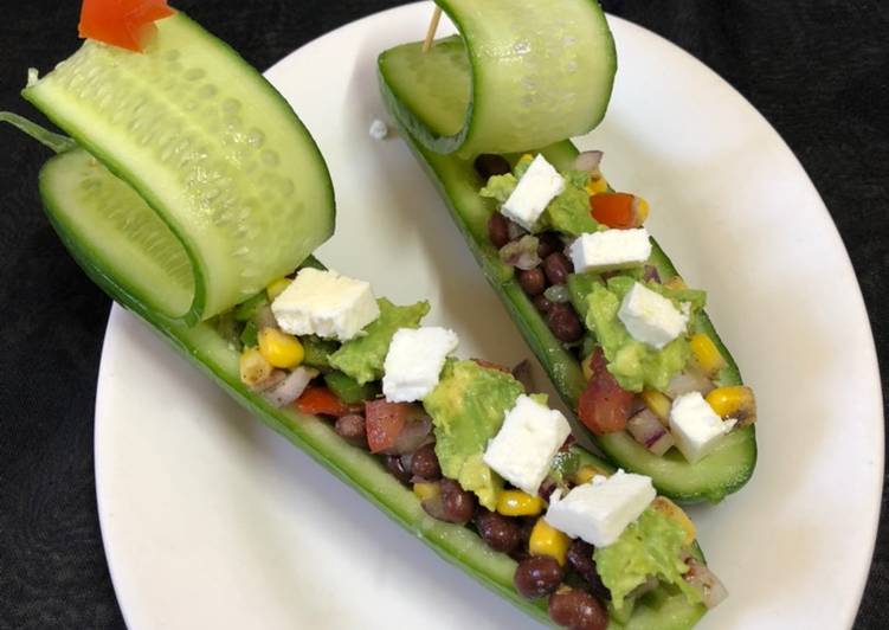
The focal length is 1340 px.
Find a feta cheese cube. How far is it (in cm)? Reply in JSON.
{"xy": [600, 507], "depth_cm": 27.1}
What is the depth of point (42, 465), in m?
0.346
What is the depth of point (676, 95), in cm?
36.5
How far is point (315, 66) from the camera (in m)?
0.373
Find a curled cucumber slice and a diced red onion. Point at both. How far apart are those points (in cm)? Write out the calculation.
Curled cucumber slice: pixel (191, 167), depth ≈ 29.0 cm
Diced red onion: pixel (290, 386), depth ≈ 30.6 cm
Offset in the image plane ≈ 5.2 cm
Depth offset = 30.6 - 29.0 = 1.6 cm
Total distance = √(offset in the image plane² + depth offset²) = √(5.2² + 1.6²) = 5.4 cm
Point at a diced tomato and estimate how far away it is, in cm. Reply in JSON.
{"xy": [604, 400], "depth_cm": 30.4}
